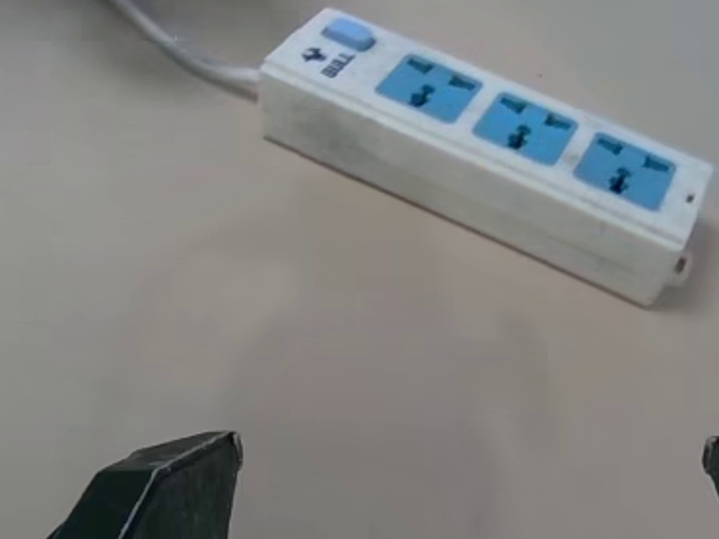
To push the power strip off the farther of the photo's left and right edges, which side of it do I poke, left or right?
Right
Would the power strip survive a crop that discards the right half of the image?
No
